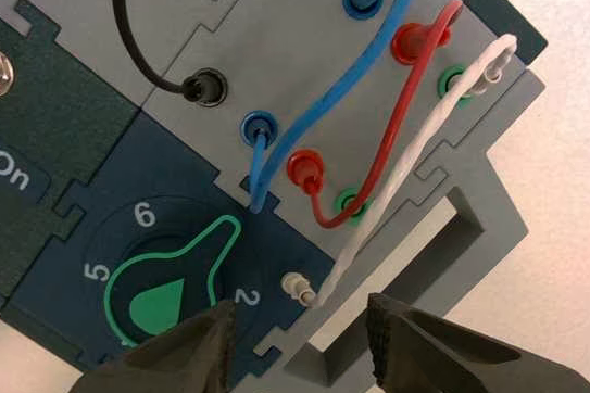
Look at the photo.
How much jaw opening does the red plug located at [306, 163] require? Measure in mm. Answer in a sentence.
I'd estimate 14 millimetres.
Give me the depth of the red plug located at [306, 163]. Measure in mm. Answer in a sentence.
The red plug located at [306, 163] sits about 169 millimetres away.
